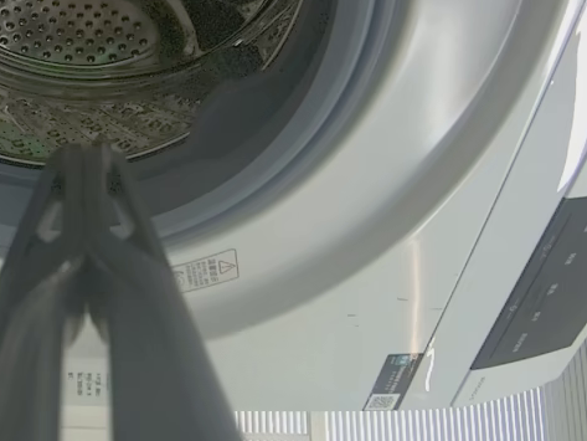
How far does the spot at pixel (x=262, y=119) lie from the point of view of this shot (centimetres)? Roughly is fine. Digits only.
37
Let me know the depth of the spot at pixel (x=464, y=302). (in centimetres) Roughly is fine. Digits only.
45
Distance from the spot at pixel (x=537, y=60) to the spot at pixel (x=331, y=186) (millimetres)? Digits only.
121
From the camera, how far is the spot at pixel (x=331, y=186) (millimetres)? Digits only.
381
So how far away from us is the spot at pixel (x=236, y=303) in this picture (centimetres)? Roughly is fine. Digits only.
43
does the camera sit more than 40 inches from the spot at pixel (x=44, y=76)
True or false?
false
